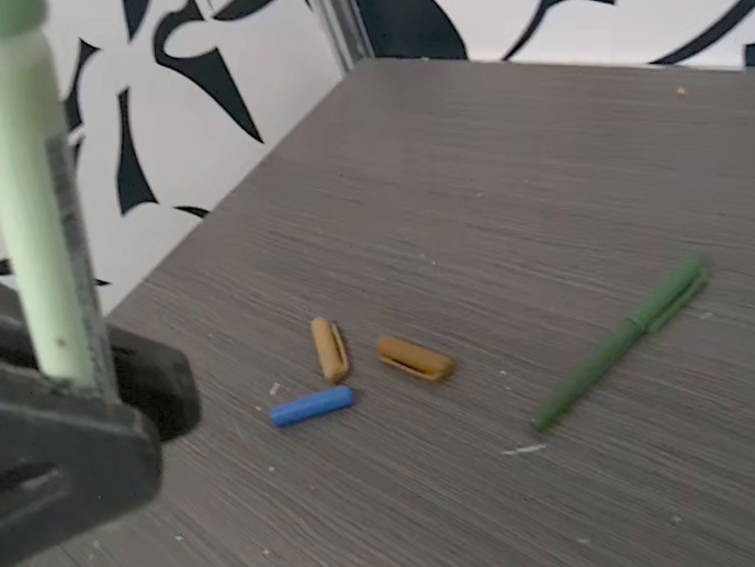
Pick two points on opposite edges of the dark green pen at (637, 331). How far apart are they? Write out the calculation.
Physical size ≈ 13.4 cm
Edges: (540, 431), (704, 263)
Size in pixels = sqrt((704 - 540)^2 + (431 - 263)^2) = 235 px
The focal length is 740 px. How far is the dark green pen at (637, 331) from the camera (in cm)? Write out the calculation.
Depth = focal length * physical size / size in pixels = 740 * 13.4 / 235 = 42.2 cm
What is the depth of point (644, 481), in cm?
36.5
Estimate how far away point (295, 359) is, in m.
0.542
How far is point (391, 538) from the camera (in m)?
0.408
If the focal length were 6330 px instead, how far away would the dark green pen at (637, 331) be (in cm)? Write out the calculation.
Depth = focal length * physical size / size in pixels = 6330 * 13.4 / 235 = 360.9 cm
